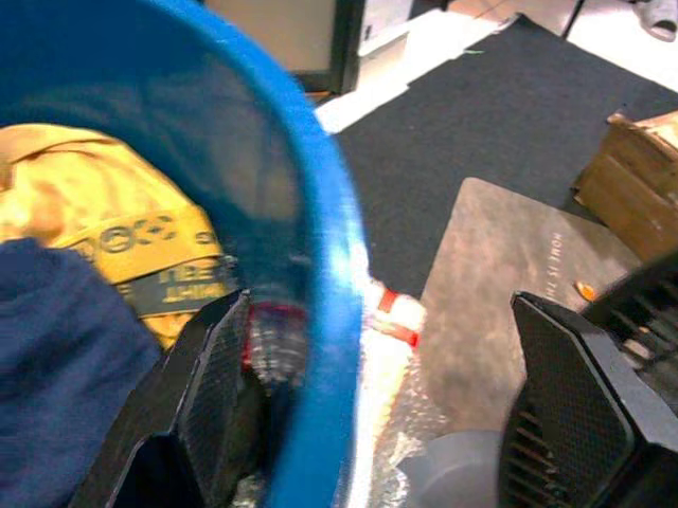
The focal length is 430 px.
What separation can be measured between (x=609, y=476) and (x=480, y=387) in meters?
0.575

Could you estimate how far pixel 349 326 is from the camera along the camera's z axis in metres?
0.116

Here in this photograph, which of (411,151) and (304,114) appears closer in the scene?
(304,114)

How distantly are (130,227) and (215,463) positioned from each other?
0.577ft

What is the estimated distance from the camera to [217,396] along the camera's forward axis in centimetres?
8.2

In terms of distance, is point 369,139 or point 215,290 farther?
point 369,139

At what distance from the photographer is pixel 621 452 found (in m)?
0.068

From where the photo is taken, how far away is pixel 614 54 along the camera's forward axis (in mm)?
1142

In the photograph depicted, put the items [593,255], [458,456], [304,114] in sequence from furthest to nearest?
1. [593,255]
2. [458,456]
3. [304,114]

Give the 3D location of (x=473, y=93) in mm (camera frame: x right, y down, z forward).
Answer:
(301, -352, 966)

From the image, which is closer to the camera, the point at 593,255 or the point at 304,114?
the point at 304,114

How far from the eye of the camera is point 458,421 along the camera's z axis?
0.554m

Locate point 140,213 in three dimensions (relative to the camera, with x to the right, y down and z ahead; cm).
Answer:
(-10.5, -1.9, 22.6)

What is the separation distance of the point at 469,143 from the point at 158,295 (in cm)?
79.6

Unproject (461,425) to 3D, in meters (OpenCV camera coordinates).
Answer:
(0.156, 0.226, 0.550)

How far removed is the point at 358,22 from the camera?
2.931 feet

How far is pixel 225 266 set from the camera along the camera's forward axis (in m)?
0.231

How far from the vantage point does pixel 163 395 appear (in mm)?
72

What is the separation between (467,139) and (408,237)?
293mm

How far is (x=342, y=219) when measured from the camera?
0.442 ft

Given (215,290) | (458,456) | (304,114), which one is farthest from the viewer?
(458,456)

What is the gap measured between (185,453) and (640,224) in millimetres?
917

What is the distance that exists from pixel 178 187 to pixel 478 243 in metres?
0.602
